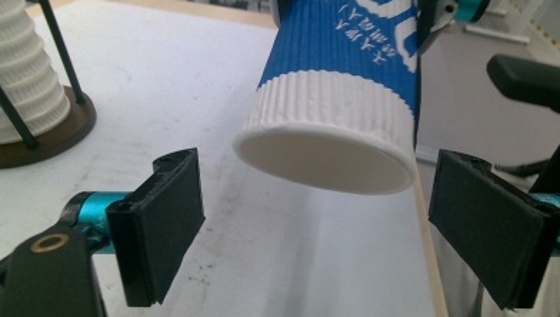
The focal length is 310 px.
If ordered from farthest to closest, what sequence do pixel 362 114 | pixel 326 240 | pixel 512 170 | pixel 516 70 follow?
pixel 512 170 > pixel 516 70 > pixel 326 240 > pixel 362 114

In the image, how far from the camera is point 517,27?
2660mm

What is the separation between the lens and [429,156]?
1.334 metres

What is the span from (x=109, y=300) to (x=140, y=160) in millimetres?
116

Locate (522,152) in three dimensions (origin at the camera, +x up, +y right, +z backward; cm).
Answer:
(3.1, 114.6, -142.2)

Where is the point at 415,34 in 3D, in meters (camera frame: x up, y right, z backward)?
(0.049, 0.053, -0.121)

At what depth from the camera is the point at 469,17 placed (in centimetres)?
12.9

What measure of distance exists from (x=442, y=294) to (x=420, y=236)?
4.4 cm

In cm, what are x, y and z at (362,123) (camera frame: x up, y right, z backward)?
(1.1, 2.5, -9.3)

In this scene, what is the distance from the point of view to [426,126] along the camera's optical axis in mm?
1502

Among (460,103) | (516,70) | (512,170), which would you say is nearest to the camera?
(516,70)

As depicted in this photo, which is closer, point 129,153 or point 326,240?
point 326,240

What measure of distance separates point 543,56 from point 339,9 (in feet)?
10.286

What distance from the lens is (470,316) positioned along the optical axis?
272mm

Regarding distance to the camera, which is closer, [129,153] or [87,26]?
[129,153]

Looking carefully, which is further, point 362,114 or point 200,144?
point 200,144

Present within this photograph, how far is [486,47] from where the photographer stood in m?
2.363

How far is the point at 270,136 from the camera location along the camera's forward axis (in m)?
0.100

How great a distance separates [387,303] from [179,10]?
0.524 m

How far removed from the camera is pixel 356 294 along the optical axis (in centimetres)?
19.2

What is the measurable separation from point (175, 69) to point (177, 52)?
0.046 m

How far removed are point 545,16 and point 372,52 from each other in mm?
4026

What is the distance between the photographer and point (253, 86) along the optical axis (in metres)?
0.362
